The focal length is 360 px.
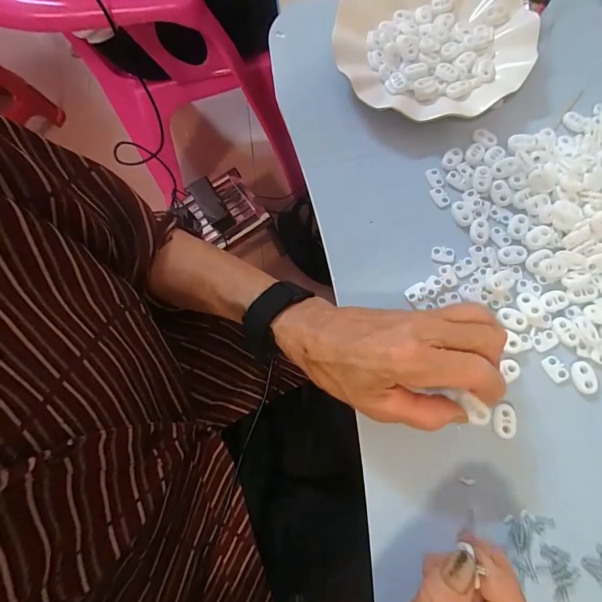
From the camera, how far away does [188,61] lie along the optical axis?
73.3 centimetres

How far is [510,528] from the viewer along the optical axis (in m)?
0.228

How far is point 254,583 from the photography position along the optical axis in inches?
13.99

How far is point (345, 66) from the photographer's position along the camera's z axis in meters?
0.307

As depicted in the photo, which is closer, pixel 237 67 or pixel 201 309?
pixel 201 309

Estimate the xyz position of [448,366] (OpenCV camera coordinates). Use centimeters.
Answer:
(8.2, 3.5, 19.0)

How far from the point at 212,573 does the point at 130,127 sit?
1.080 meters

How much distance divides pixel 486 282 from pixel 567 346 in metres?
0.072

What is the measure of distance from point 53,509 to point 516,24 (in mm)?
510

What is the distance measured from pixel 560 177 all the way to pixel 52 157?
382 mm

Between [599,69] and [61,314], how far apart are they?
48.2cm

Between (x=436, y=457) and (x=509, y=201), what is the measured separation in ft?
0.684

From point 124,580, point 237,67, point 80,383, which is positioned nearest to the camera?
point 80,383

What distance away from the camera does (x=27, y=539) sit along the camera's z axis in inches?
8.64

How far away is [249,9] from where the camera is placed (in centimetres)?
91.6

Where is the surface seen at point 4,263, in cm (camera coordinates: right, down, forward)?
(-16.1, -2.2, 21.2)

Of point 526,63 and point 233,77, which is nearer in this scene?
point 526,63

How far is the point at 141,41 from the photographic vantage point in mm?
713

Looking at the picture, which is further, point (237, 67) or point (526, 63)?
point (237, 67)

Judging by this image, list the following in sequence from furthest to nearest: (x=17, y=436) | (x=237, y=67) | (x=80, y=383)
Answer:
(x=237, y=67)
(x=80, y=383)
(x=17, y=436)

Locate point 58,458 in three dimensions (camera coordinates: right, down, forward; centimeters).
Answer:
(-13.5, 8.7, 22.3)

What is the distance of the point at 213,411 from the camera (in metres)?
0.368

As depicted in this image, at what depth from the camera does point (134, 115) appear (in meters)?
0.980
